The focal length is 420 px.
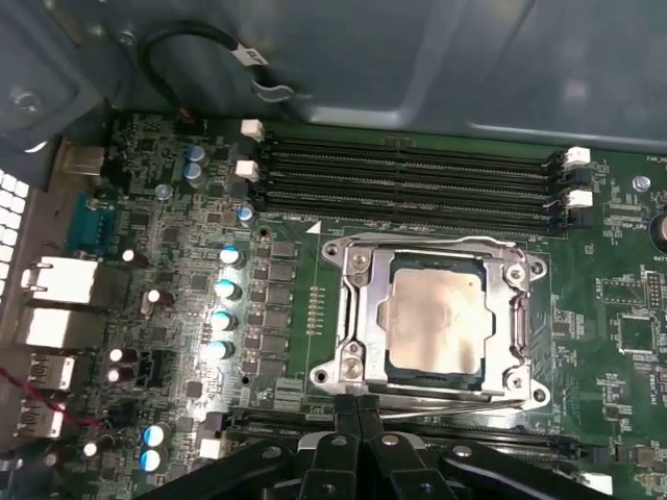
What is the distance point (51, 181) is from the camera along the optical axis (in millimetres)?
164

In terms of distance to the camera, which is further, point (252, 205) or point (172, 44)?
point (252, 205)

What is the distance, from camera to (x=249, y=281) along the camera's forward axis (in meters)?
0.185

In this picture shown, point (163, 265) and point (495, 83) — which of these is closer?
point (495, 83)

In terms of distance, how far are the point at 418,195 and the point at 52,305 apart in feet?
0.519

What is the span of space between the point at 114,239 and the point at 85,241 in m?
0.012

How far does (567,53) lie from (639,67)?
0.092ft

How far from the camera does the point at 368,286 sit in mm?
180

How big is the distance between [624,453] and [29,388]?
24.1cm

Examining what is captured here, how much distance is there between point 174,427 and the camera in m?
0.172

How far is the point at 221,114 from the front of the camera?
203 mm

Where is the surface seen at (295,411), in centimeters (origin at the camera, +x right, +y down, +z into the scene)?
(-1.5, 6.6, 17.4)

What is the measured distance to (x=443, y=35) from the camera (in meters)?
0.143

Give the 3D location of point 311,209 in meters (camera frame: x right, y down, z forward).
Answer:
(-0.009, -0.021, 0.190)

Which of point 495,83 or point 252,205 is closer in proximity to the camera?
point 495,83

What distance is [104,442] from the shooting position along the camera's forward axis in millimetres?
166

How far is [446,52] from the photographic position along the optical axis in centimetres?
15.1

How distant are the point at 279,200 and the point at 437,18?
9.6cm

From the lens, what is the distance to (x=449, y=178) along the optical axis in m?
0.194

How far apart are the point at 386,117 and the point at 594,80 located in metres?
0.085

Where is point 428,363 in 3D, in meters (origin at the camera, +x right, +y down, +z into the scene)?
(0.041, 0.045, 0.172)
